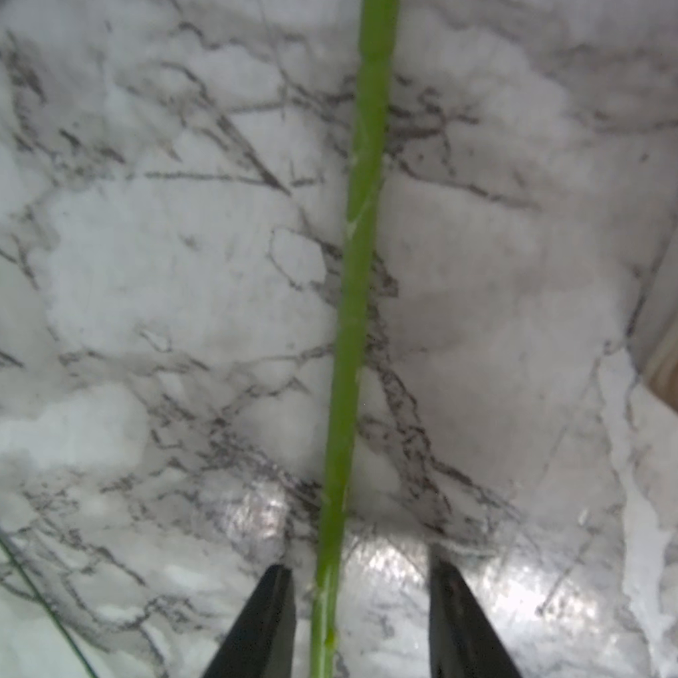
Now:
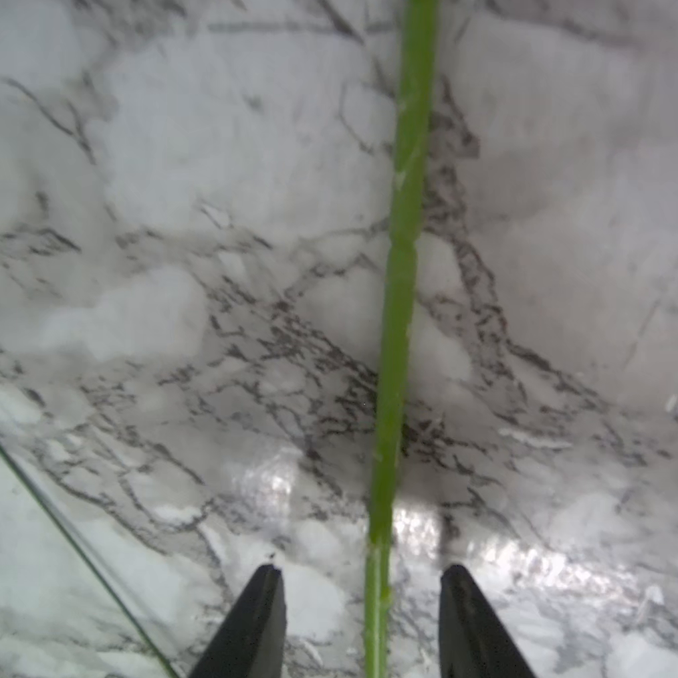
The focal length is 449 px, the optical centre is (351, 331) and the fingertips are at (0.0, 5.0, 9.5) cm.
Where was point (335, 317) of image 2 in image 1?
[270, 434]
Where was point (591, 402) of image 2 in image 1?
[510, 514]
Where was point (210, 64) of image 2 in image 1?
[148, 206]
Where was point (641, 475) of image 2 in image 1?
[559, 581]
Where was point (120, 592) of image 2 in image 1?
out of view
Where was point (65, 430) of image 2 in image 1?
[8, 533]
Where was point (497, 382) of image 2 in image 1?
[423, 495]
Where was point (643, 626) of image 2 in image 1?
out of view
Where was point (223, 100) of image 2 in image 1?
[160, 238]
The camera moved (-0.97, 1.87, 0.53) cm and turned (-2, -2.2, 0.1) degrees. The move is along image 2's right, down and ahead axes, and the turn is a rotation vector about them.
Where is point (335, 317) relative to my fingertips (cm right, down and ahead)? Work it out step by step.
Match in image 1: (270, 434)
Lens distortion: small
With the camera's turn undone = (270, 434) rotated by (2, 2.2, -0.1) degrees = (288, 417)
Disparity in y = 417 - 317 = 100 px
Pixels from centre = 417 - 331 = 86 px
Depth = (focal length * move down - pixels from centre * move ahead) / disparity = (449 * 1.87 - 86 * 0.53) / 100 = (839.63 - 45.58) / 100 = 794.05 / 100 = 7.9 cm
Right of the camera = (x - centre x) * depth / focal length = (335 - 351) * 7.9 / 449 = -0.3 cm
Down from the camera = (y - centre y) * depth / focal length = (317 - 331) * 7.9 / 449 = -0.2 cm
Offset = (right, down, depth) - fingertips = (-0.3, -0.2, 7.9) - (0.0, 5.0, 9.5) = (-0.3, -5.2, -1.6) cm
Between the fingers? no
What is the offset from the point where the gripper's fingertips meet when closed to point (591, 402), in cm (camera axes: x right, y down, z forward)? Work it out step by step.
Match in image 1: (510, 514)
Lens distortion: small, but non-square pixels can throw off triangulation
Depth by eye ≈ 8.4 cm
Right of the camera = (x - centre x) * depth / focal length = (591 - 351) * 8.4 / 449 = 4.5 cm
Down from the camera = (y - centre y) * depth / focal length = (402 - 331) * 8.4 / 449 = 1.3 cm
Offset = (right, down, depth) - fingertips = (4.5, 1.3, 8.4) - (0.0, 5.0, 9.5) = (4.5, -3.7, -1.1) cm
Between the fingers? no
